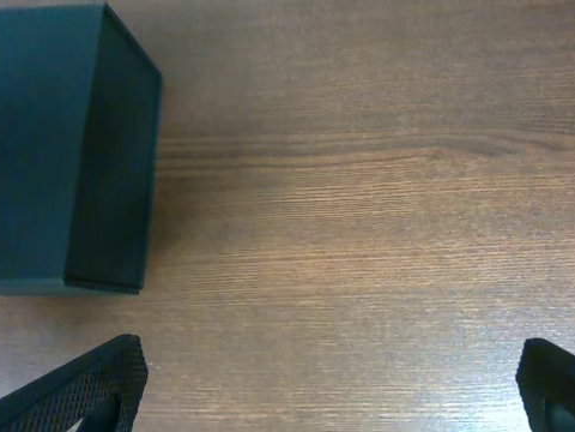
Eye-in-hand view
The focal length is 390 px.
### What's the left-right separation from the fingertips to the box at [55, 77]? (Unit: centimetres)
left 17.2

### Tool tip moves 10 cm along its heading. Still short of the box afterwards? Write 1 for yes and 0 for no.
1

### vertical gripper-frame offset to the box? (Unit: centimetres)
up 4.9

